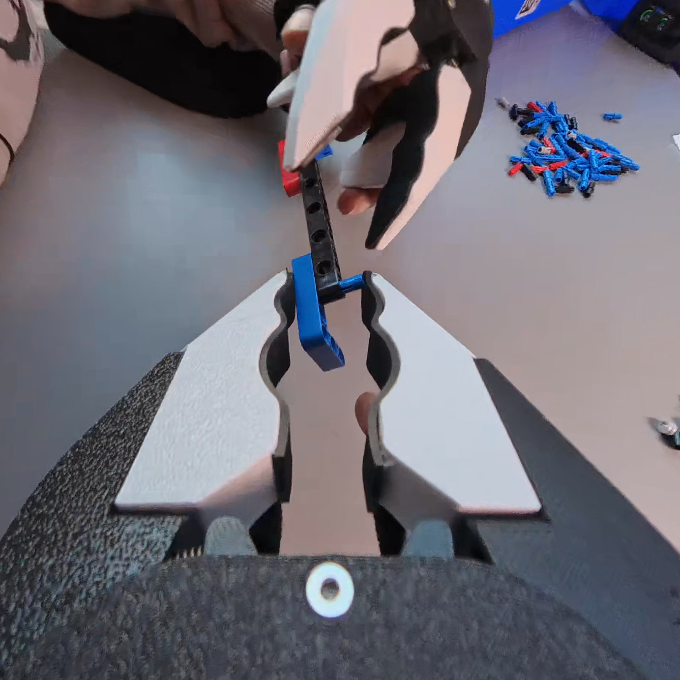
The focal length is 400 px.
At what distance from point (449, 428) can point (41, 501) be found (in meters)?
0.07

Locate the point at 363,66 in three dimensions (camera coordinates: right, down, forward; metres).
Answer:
(0.008, -0.095, 0.130)

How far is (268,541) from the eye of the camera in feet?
0.55

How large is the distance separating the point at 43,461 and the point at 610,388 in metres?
0.28

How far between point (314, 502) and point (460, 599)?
0.13 metres

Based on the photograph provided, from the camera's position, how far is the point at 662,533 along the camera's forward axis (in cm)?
20.0

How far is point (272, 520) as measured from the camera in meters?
0.17

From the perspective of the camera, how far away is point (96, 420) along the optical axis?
17.4 cm

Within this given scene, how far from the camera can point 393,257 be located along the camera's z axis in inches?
9.56

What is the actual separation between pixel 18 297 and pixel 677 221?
44.4 cm

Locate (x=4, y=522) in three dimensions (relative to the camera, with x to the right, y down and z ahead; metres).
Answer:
(-0.128, 0.069, 0.154)

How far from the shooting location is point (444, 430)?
77mm

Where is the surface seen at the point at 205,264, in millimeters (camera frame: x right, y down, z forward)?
(-75, -43, 216)

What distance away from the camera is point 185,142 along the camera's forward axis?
251 millimetres

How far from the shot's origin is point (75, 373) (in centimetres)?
18.0

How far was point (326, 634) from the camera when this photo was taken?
48mm
